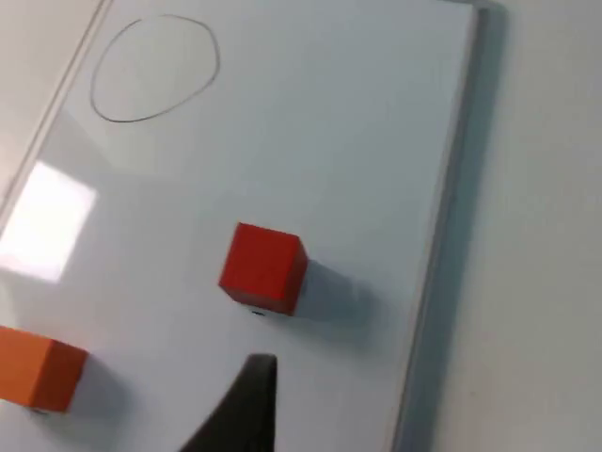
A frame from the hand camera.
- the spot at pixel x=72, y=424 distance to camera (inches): 17.6
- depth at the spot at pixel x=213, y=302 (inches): 18.2
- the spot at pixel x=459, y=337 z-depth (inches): 17.0
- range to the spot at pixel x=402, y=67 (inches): 20.7
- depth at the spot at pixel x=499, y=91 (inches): 20.0
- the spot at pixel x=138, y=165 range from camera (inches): 20.7
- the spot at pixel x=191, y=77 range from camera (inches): 21.8
